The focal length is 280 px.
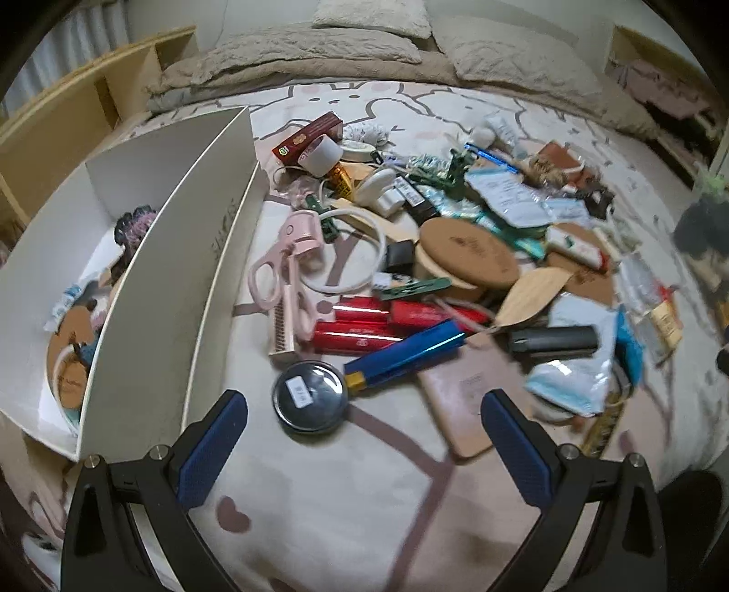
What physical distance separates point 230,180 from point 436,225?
7.17 inches

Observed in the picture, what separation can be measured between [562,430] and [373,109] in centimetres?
56.3

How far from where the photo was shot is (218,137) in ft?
0.520

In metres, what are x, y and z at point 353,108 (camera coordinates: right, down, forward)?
(-0.015, -0.395, 0.436)

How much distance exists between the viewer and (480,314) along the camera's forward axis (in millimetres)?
199

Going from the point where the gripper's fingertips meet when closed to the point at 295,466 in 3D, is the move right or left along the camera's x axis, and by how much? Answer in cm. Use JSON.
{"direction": "left", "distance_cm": 4.2}

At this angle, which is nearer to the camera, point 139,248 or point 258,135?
point 139,248

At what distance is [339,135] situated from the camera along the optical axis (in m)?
0.300

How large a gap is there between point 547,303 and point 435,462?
14.6cm

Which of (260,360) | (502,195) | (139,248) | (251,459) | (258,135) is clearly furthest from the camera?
(258,135)

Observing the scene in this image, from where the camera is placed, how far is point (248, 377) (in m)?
0.187

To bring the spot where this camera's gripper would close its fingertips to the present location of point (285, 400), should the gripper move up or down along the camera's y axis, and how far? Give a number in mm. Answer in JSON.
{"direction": "down", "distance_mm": 20}

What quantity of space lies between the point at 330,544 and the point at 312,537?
12 millimetres

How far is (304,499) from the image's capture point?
0.471 feet

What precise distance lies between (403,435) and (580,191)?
0.415 m

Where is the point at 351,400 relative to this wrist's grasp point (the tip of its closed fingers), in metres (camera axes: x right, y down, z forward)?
(-0.007, 0.024, 0.049)

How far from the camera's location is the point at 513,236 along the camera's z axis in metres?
0.244

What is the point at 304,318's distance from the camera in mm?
205

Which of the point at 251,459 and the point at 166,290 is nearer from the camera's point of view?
the point at 166,290

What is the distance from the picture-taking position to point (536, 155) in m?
0.303

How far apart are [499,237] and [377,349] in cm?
17.4

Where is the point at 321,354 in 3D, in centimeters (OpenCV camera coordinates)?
(-2.9, 3.0, 19.9)

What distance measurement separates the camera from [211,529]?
124 mm

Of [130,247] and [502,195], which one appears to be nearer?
[130,247]

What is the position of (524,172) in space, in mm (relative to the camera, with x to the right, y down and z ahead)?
(219, -189, 296)

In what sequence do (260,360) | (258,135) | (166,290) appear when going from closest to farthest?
(166,290)
(260,360)
(258,135)

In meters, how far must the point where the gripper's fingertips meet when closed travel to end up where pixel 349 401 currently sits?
0.055
